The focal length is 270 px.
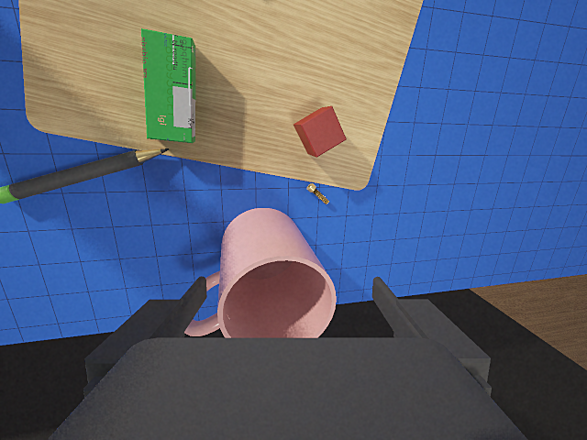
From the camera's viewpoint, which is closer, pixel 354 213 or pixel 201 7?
pixel 201 7

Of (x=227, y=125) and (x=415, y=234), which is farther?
(x=415, y=234)

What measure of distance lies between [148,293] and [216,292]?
6.1 cm

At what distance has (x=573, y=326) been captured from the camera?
1.937 meters

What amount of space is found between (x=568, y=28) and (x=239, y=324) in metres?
0.395

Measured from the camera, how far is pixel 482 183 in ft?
0.960

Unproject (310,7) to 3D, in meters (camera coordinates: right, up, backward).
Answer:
(0.013, 0.159, -0.203)

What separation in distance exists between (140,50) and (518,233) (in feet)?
1.400

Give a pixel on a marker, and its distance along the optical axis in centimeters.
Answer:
[76, 174], 19.6 centimeters

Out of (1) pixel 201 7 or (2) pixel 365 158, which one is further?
(2) pixel 365 158

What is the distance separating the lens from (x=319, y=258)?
0.279m

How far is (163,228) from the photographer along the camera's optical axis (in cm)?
23.4

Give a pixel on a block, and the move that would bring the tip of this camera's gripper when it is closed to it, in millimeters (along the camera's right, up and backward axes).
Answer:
[320,131], offset (23, 109, -44)

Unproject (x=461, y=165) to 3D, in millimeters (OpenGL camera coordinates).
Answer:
(173, 56, -279)

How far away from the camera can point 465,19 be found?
23.2 cm

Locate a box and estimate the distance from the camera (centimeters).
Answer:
[169,86], 18.2 centimeters

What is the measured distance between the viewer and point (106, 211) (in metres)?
0.220

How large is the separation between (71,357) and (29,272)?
0.518m

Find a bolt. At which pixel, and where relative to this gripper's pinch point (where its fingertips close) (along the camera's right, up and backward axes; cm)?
[316, 192], offset (2.4, 6.6, -8.4)

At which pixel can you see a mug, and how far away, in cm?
(270, 286), 25.5 cm

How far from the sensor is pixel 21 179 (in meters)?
0.200

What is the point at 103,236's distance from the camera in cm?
22.6
